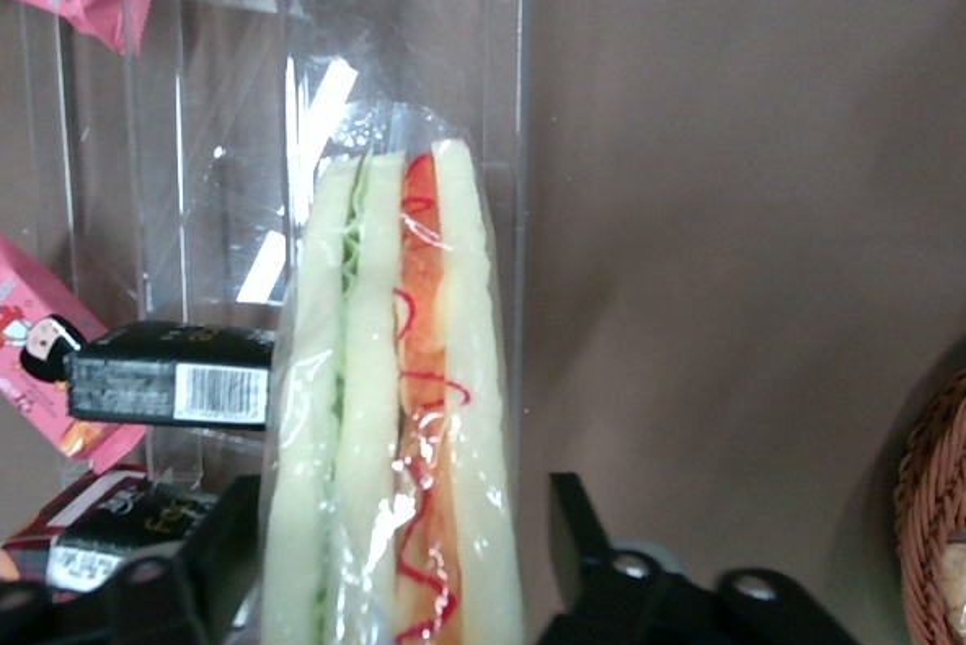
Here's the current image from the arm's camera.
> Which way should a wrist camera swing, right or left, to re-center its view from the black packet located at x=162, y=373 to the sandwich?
right
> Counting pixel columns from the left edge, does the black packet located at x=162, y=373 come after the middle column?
no
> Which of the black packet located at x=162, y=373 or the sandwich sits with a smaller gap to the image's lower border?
the sandwich
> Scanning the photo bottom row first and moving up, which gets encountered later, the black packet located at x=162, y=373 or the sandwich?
the black packet
